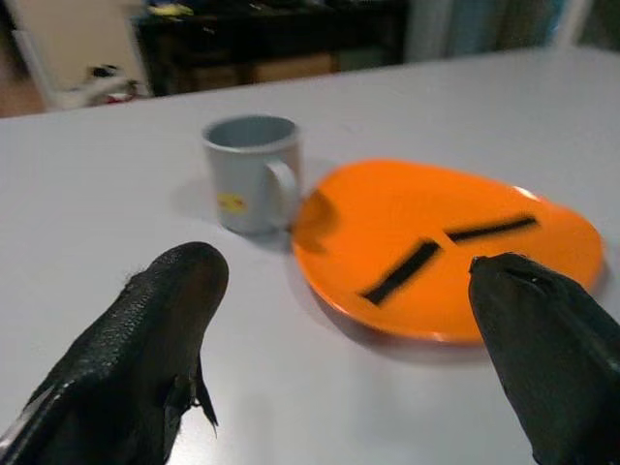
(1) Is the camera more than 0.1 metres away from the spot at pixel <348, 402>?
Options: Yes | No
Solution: Yes
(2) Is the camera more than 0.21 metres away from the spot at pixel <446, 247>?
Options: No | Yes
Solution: Yes
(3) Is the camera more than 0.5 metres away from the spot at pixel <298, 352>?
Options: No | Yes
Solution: No
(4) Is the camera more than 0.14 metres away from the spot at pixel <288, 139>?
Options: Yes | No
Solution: Yes
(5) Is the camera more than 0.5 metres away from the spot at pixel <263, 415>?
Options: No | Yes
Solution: No
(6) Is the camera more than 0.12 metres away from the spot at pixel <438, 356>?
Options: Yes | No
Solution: Yes
